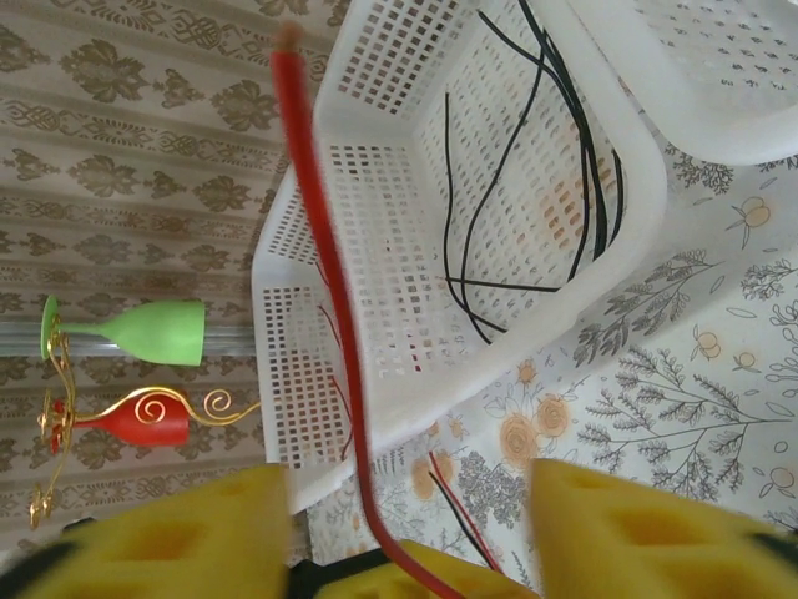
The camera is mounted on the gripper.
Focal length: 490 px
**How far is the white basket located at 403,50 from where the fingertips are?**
Approx. 43.9cm.

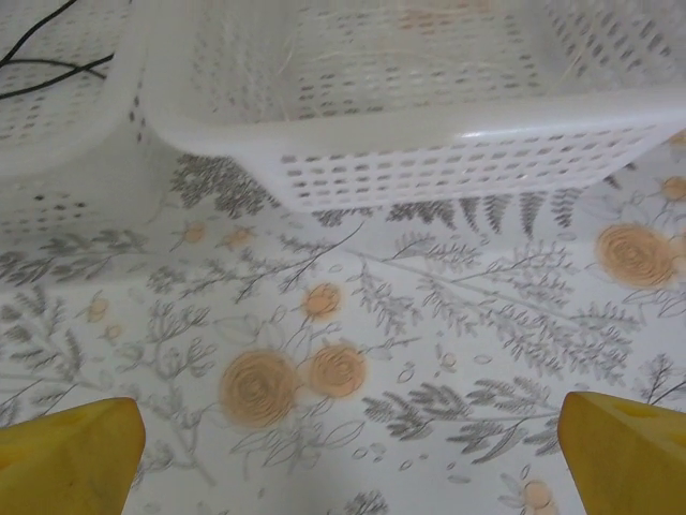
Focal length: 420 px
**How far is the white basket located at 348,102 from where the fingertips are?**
Approx. 24.6cm.

